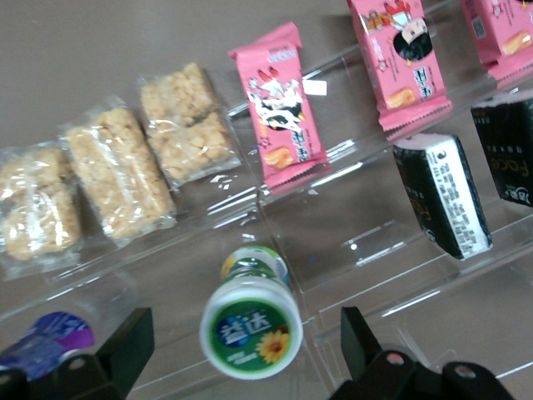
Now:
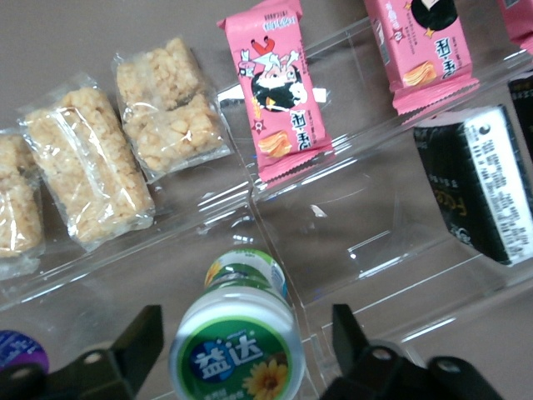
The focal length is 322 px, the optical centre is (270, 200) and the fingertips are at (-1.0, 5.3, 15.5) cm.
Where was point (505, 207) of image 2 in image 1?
[458, 214]
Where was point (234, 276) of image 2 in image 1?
[246, 268]
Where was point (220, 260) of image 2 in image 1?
[234, 255]
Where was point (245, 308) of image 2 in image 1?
[257, 292]
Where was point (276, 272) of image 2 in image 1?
[279, 264]
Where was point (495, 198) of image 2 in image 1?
[450, 208]
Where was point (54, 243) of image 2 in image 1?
[90, 239]
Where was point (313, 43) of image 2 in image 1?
[312, 66]
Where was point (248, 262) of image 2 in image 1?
[257, 257]
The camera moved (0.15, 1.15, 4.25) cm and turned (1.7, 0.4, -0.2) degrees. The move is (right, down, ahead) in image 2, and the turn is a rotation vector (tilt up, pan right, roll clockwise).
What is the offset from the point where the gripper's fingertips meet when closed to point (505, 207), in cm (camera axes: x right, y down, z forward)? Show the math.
Match in image 1: (458, 214)
Lens distortion: small
Without the rotation = (458, 214) rotated by (-1.7, -0.4, 0.2) degrees = (455, 224)
Parallax in x = 455 - 505 = -50 px
Pixels from centre = 455 - 270 = 185 px
Depth = (focal length * move right - pixels from centre * move ahead) / parallax = (322 * 0.15 - 185 * 4.25) / (-50) = (48.3 - 786.25) / (-50) = -737.95 / (-50) = 14.8 cm
Right of the camera = (x - centre x) * depth / focal length = (505 - 270) * 14.8 / 322 = 10.8 cm
Down from the camera = (y - centre y) * depth / focal length = (207 - 200) * 14.8 / 322 = 0.3 cm
From the fingertips = (right, down, depth) - fingertips = (10.8, 0.3, 14.8) - (-1.0, 5.3, 15.5) = (11.8, -5.0, -0.7) cm
If I closed now, would that point be between the fingertips? no
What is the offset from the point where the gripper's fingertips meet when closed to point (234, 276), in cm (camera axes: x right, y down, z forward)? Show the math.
Match in image 1: (246, 268)
Lens distortion: small
Without the rotation = (246, 268) rotated by (-1.7, -0.4, 0.2) degrees = (243, 278)
Parallax in x = 243 - 234 = 9 px, too small to triangulate
Depth ≈ 15.8 cm
Right of the camera = (x - centre x) * depth / focal length = (234 - 270) * 15.8 / 322 = -1.8 cm
Down from the camera = (y - centre y) * depth / focal length = (276 - 200) * 15.8 / 322 = 3.7 cm
From the fingertips = (right, down, depth) - fingertips = (-1.8, 3.7, 15.8) - (-1.0, 5.3, 15.5) = (-0.8, -1.6, 0.3) cm
If I closed now, would that point be between the fingertips? maybe
